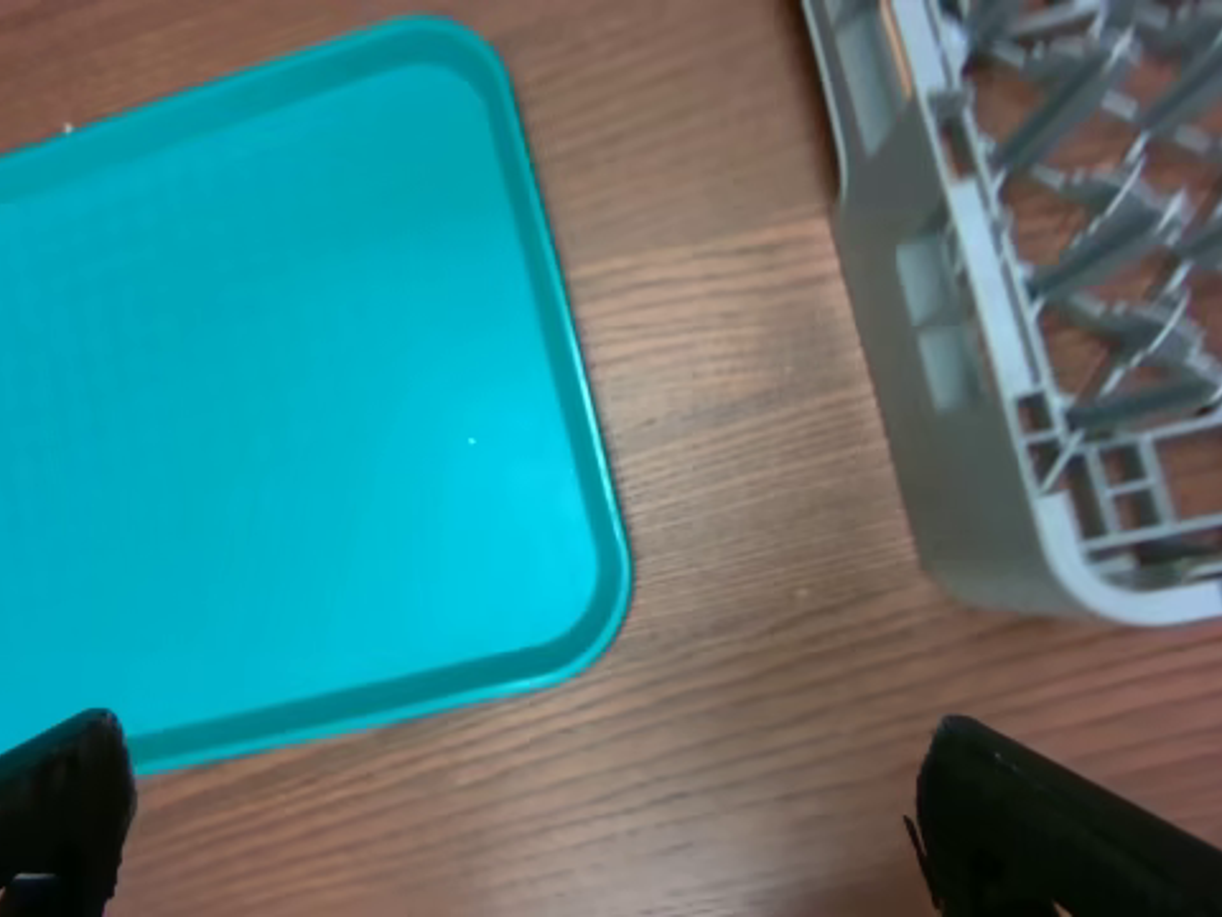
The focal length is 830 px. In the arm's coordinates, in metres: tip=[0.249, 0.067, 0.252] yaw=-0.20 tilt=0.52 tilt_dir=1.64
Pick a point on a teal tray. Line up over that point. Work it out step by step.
Teal tray: pixel (187, 485)
Spot straight below the gripper: (614, 586)
Offset right in the image ≈ -0.200 m
Offset up in the image ≈ 0.041 m
Image right, in the arm's axes = (cos(yaw), sin(yaw)) = (cos(-0.20), sin(-0.20)) = (0.980, -0.199)
Image up, in the arm's axes = (-sin(yaw), cos(yaw)) = (0.199, 0.980)
Move = offset right × image right + offset up × image up = -0.200 × (0.980, -0.199) + 0.041 × (0.199, 0.980) = (-0.188, 0.080) m
Goal = tip + move = (0.249, 0.067) + (-0.188, 0.080) = (0.061, 0.147) m
Distance to move = √((-0.188)² + 0.080²) = 0.204 m
Lined up before the move (within 0.02 m)? 0.204 ≥ 0.02, so no
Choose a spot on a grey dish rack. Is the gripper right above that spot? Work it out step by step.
Grey dish rack: pixel (1093, 141)
Spot straight below the gripper: (614, 586)
Offset right in the image ≈ 0.190 m
Offset up in the image ≈ 0.179 m
Image right, in the arm's axes = (cos(yaw), sin(yaw)) = (cos(-0.20), sin(-0.20)) = (0.980, -0.199)
Image up, in the arm's axes = (-sin(yaw), cos(yaw)) = (0.199, 0.980)
Move = offset right × image right + offset up × image up = 0.190 × (0.980, -0.199) + 0.179 × (0.199, 0.980) = (0.222, 0.138) m
Goal = tip + move = (0.249, 0.067) + (0.222, 0.138) = (0.471, 0.205) m
Distance to move = √(0.222² + 0.138²) = 0.261 m
Lined up (within 0.02 m)? 0.261 ≥ 0.02, so no
